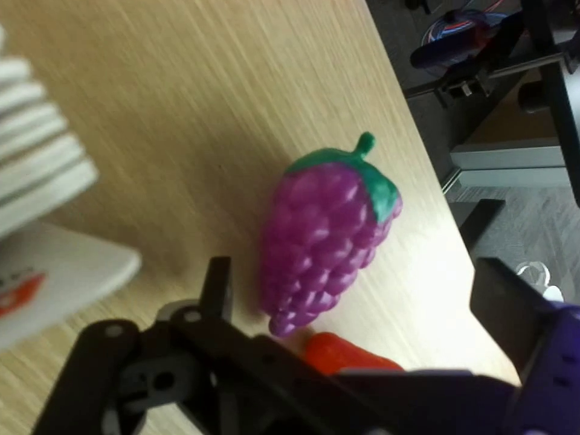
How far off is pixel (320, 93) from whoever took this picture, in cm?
About 20.0 cm.
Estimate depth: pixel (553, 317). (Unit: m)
0.120 m, roughly.
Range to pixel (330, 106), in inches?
8.0 in from the camera.
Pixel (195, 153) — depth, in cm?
16.5 cm or so.
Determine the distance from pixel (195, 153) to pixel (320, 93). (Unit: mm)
It comes to 68 mm.
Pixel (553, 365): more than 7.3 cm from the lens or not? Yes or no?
Yes
